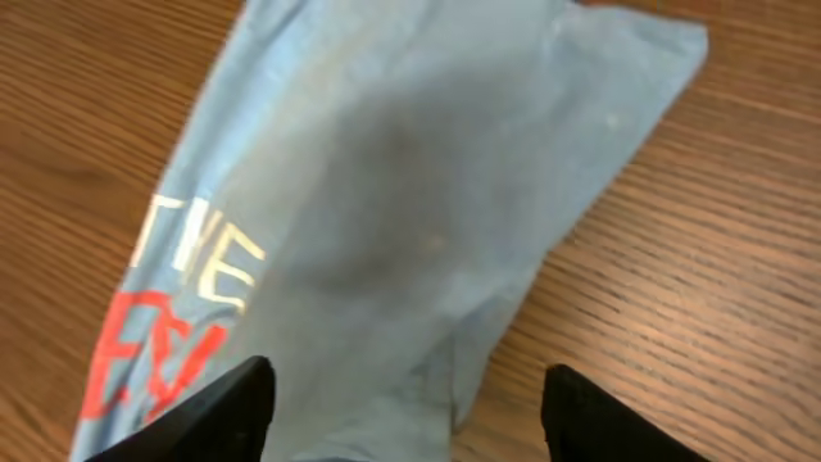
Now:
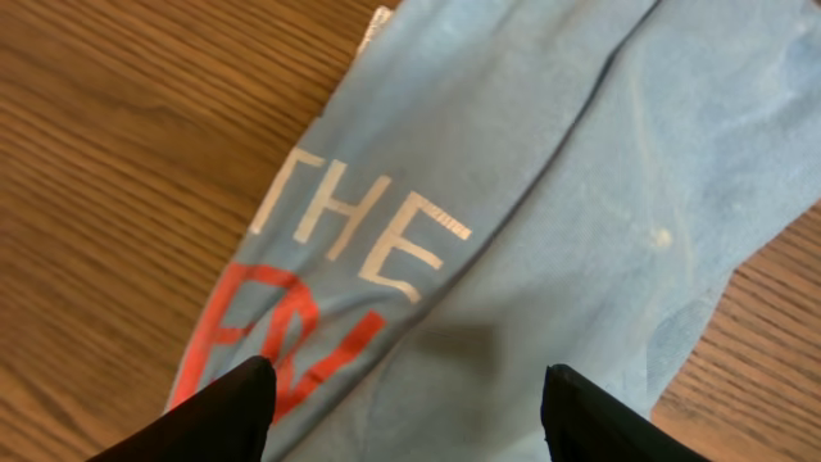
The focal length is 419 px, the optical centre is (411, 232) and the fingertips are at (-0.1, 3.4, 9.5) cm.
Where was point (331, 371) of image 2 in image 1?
[193, 376]
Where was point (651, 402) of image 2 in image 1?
[459, 394]
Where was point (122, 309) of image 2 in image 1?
[67, 335]
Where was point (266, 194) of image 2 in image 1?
[139, 234]
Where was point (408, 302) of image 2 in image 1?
[240, 314]
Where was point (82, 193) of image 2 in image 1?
[36, 244]
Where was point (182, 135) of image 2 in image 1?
[101, 191]
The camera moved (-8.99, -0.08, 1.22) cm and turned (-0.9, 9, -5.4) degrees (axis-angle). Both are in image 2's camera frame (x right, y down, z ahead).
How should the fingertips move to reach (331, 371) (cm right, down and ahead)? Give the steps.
Same point in image 1: (193, 376)
Lens distortion: small
Corrected for the turn = (193, 376) rotated by (0.9, -9, 5.4) degrees = (88, 357)
Shift in x = 88 - 331 = -243 px
Pixels from centre = 88 - 411 = -323 px
Depth = (focal length * move right - pixels from centre * move ahead) / shift = (419 * (-8.99) - (-323) * 1.22) / (-243) = (-3766.81 - (-394.06)) / (-243) = -3372.75 / (-243) = 13.9 cm
Right of the camera = (x - centre x) * depth / focal length = (331 - 411) * 13.9 / 419 = -2.7 cm
Down from the camera = (y - centre y) * depth / focal length = (371 - 232) * 13.9 / 419 = 4.6 cm
Offset = (right, down, depth) - fingertips = (-2.7, 4.6, 13.9) - (-0.1, 3.4, 9.5) = (-2.6, 1.2, 4.4) cm
Would closing now pinch that exact spot? no
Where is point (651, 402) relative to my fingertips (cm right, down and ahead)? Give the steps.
Same point in image 1: (459, 394)
Lens distortion: small
Corrected for the turn = (459, 394) rotated by (0.9, -9, 5.4) degrees = (378, 387)
Shift in x = 378 - 651 = -273 px
Pixels from centre = 378 - 411 = -33 px
Depth = (focal length * move right - pixels from centre * move ahead) / shift = (419 * (-8.99) - (-33) * 1.22) / (-273) = (-3766.81 - (-40.26)) / (-273) = -3726.55 / (-273) = 13.7 cm
Right of the camera = (x - centre x) * depth / focal length = (651 - 411) * 13.7 / 419 = 7.8 cm
Down from the camera = (y - centre y) * depth / focal length = (402 - 232) * 13.7 / 419 = 5.6 cm
Offset = (right, down, depth) - fingertips = (7.8, 5.6, 13.7) - (-0.1, 3.4, 9.5) = (7.9, 2.2, 4.2) cm
Would closing now pinch that exact spot? no
